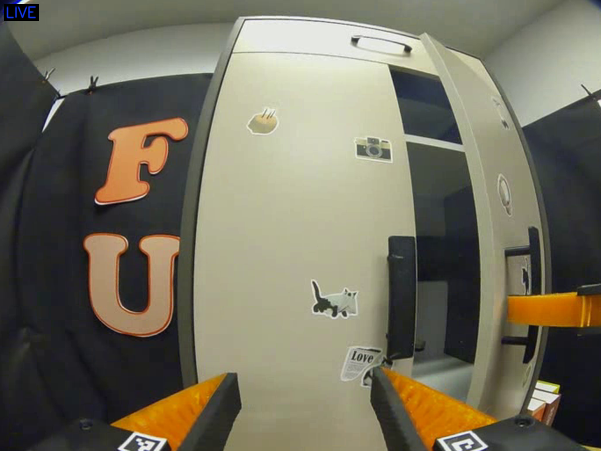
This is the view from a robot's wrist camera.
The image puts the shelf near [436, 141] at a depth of 39.7 centimetres.
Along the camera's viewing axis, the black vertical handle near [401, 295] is 25.6 centimetres out.
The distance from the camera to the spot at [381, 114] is 35.1 centimetres.
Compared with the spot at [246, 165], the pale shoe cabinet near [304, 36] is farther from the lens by 8.5 centimetres.
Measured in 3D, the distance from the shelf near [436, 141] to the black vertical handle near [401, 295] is 29.6 centimetres.
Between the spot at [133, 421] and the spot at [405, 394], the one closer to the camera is the spot at [133, 421].
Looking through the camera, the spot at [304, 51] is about 38.3 centimetres away.
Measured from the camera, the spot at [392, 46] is 41.2 centimetres away.
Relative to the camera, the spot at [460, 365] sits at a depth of 49.4 centimetres.
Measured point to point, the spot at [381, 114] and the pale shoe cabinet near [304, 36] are 24.3 centimetres apart.
